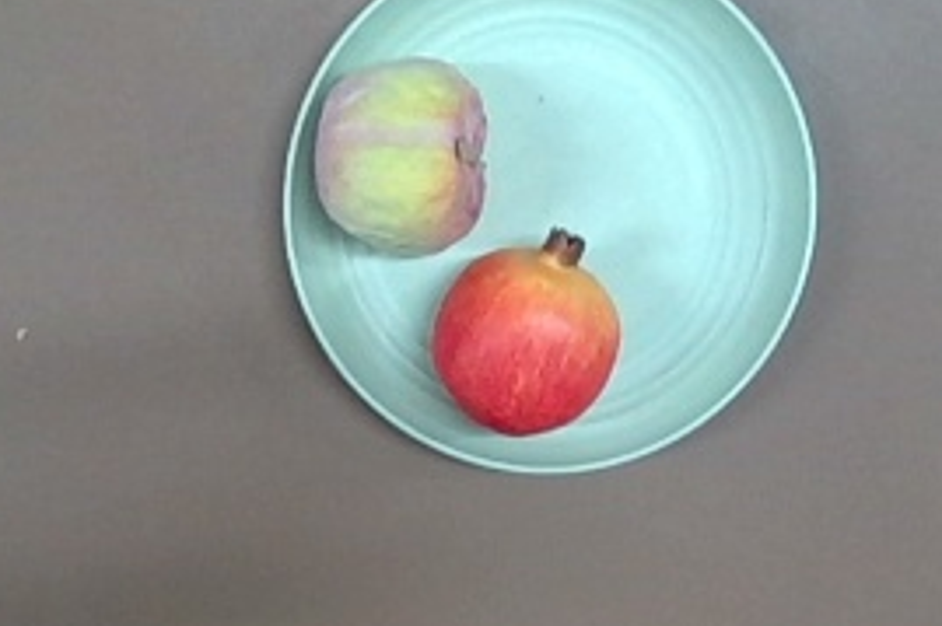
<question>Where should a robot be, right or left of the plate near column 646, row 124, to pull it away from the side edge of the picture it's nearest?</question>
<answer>left</answer>
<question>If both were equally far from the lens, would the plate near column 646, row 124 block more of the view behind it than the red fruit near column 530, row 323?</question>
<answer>yes</answer>
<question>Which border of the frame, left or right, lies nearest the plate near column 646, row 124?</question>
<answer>right</answer>
